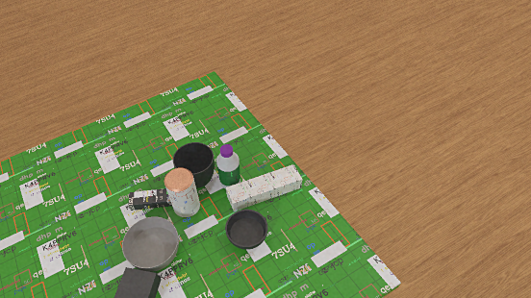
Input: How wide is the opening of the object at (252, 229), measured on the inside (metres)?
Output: 0.090 meters
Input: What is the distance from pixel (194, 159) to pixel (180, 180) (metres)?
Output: 0.171 meters
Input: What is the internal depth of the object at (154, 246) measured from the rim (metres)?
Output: 0.035 meters
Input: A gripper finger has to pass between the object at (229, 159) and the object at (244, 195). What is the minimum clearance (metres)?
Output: 0.014 meters
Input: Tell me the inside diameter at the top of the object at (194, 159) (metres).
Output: 0.096 meters
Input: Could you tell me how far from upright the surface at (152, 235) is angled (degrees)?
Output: 90 deg
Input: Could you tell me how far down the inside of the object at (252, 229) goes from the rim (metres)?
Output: 0.025 meters
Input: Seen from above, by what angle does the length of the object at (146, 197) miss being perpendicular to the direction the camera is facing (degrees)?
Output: 8 deg
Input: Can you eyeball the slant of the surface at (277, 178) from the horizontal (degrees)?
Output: 0 deg
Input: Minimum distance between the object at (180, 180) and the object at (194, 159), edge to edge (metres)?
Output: 0.010 meters
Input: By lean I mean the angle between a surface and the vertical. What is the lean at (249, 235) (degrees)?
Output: 90 deg
